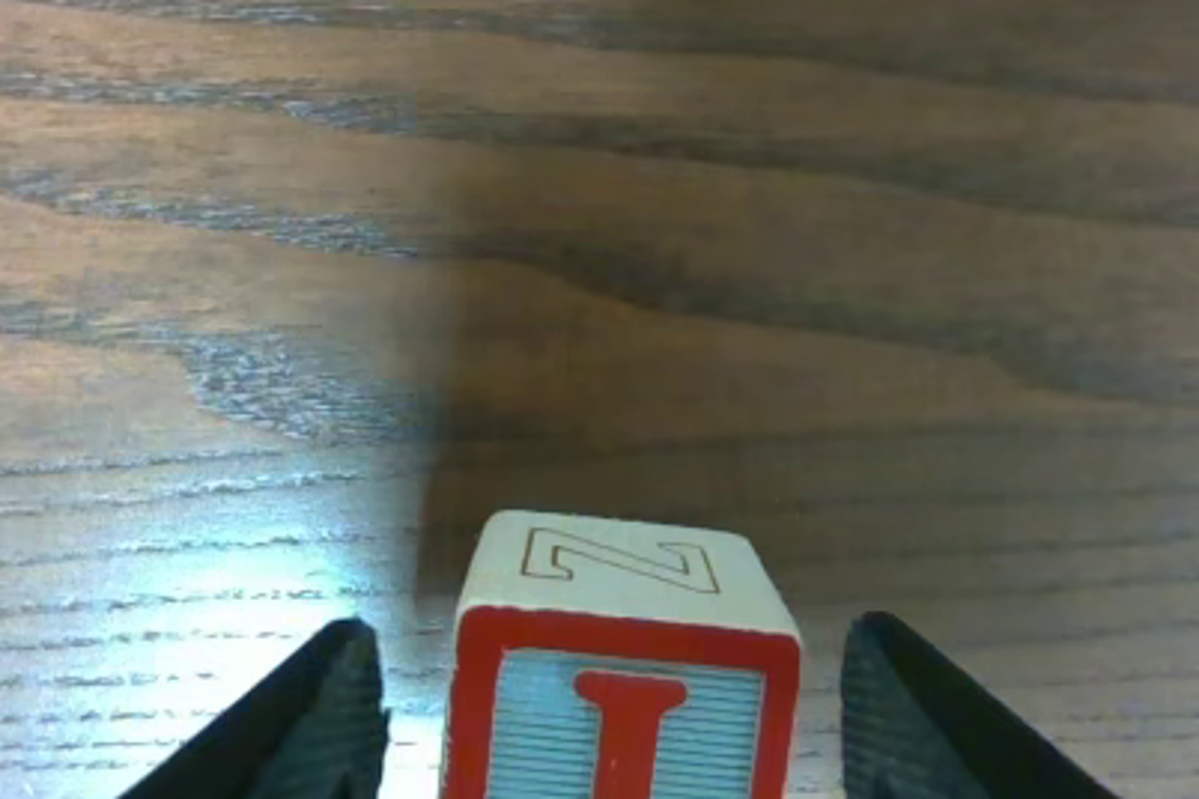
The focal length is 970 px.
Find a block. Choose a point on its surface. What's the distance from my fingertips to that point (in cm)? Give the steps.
Where the fingertips would meet: at (597, 694), depth: about 9.5 cm
Block: at (618, 740), depth: about 8.1 cm
Ahead = object depth - fingertip depth = 8.1 - 9.5 = -1.4 cm
Right of the fingertips: about 0.2 cm
Down from the fingertips: about -0.1 cm
Straight-line distance = sqrt(ahead^2 + right^2 + down^2) = sqrt((-1.4)^2 + 0.2^2 + (-0.1)^2) = 1.4 cm
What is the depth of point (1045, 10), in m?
0.108
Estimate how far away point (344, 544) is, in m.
0.111
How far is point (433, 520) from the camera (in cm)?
11.1
